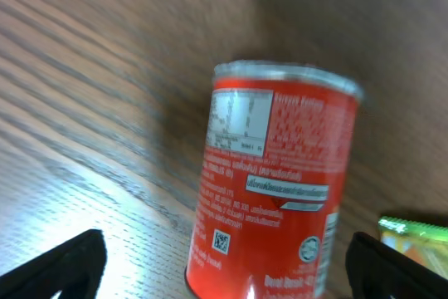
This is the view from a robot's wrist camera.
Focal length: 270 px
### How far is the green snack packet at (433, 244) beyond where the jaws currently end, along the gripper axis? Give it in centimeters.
6.0 centimeters ahead.

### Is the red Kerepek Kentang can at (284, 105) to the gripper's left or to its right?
Right, I think.

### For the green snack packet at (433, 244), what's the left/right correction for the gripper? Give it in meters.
About 0.139 meters right, I think.

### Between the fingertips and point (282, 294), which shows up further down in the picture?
In the picture, point (282, 294) appears further down.

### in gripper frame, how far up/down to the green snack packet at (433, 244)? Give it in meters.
Go 0.061 meters down.

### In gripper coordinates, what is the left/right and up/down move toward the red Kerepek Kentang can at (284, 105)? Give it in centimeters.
It's 2.2 centimeters right and 4.4 centimeters up.

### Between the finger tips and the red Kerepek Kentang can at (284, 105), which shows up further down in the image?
The finger tips are further down in the image.

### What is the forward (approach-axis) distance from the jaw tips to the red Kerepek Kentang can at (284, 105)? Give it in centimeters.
2.4 centimeters more.

